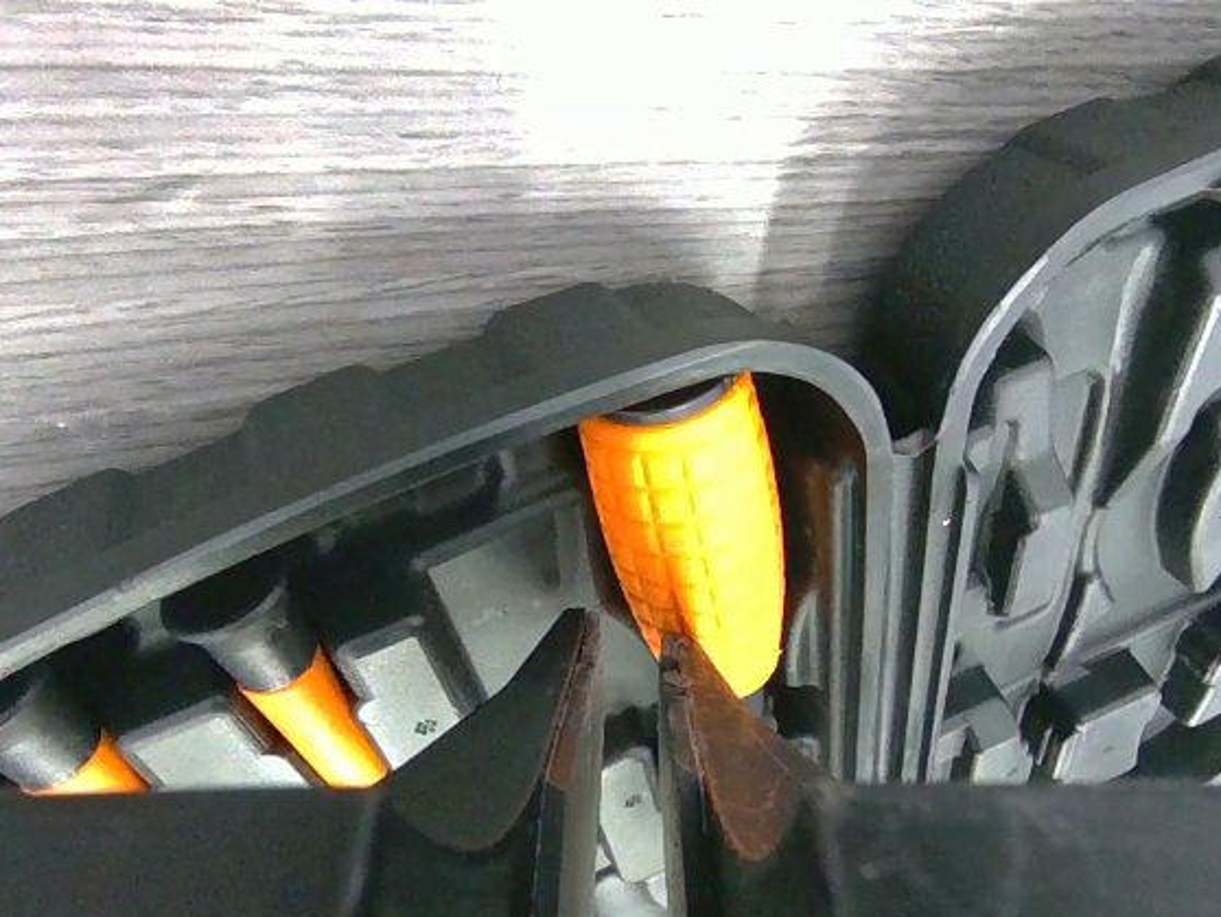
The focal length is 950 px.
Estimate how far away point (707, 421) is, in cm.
12.1
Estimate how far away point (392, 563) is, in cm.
13.5
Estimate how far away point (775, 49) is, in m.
0.123
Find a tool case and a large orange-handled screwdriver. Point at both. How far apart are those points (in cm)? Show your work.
Tool case: pixel (1217, 294), depth ≈ 16.2 cm
Large orange-handled screwdriver: pixel (677, 454), depth ≈ 12.2 cm
Offset across the image ≈ 10.0 cm
Depth offset = 16.2 − 12.2 = 4.0 cm
Total distance = √(offset across the image² + depth offset²) = √(10.0² + 4.0²) = 10.8 cm
